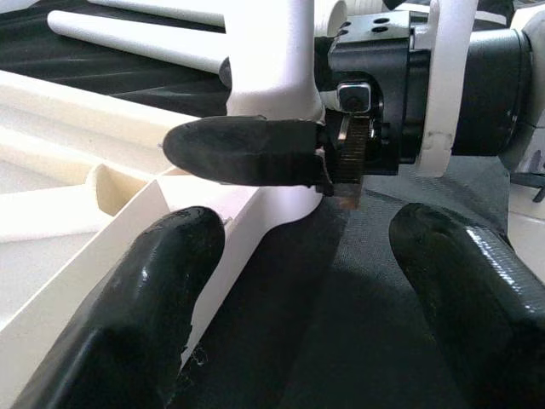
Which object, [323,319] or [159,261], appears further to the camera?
[323,319]

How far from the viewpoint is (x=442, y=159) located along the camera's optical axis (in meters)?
0.116

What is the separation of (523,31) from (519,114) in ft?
0.085

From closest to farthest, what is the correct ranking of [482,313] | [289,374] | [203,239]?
[482,313], [203,239], [289,374]

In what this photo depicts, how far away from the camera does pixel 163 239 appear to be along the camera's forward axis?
75 millimetres

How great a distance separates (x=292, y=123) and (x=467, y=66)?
59mm

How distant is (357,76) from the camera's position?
0.116 metres

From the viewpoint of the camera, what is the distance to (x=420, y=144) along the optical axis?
0.385 ft

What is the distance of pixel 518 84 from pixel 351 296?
0.417 feet

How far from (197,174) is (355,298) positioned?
11.7 centimetres

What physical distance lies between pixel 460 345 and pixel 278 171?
0.215 feet

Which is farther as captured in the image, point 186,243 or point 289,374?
point 289,374

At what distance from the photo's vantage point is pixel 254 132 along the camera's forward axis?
0.362 feet

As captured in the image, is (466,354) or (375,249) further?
(375,249)

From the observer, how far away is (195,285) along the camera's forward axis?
0.261ft

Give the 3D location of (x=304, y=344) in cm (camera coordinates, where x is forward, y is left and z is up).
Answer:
(17.4, -1.5, -7.1)

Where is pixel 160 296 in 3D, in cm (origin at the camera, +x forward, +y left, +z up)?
(6.4, 2.1, -1.7)

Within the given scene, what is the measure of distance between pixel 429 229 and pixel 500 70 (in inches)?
2.56

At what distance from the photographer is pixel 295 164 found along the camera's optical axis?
0.107 metres

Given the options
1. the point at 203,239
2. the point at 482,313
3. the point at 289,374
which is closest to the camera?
the point at 482,313

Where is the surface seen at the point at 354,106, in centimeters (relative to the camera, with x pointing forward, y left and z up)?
(11.9, -2.7, 3.3)

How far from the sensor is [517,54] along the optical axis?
0.346 ft

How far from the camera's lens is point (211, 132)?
115 mm
